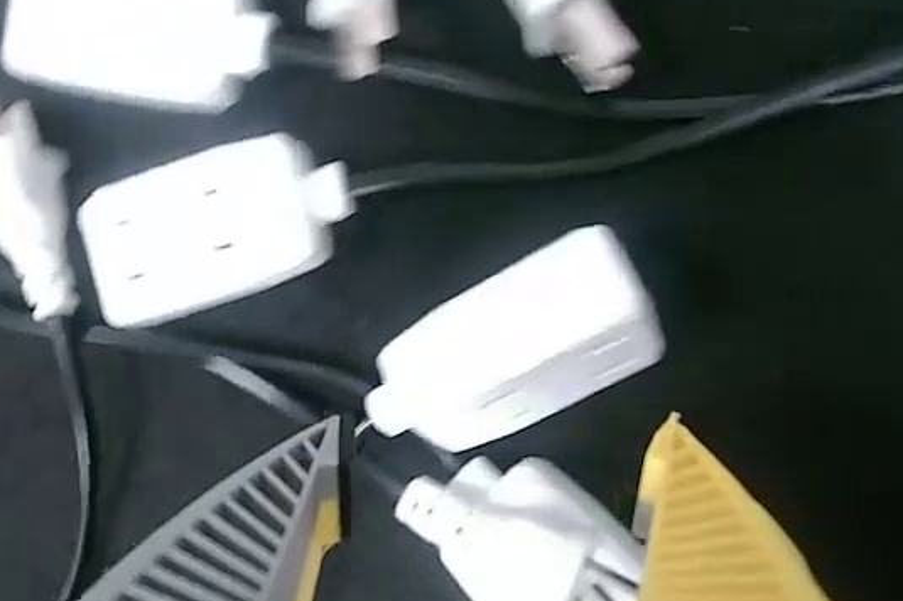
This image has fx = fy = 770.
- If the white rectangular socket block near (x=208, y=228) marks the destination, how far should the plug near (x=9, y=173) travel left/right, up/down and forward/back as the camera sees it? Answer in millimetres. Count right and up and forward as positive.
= (47, -13, -9)
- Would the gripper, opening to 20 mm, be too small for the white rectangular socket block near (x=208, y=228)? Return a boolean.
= True
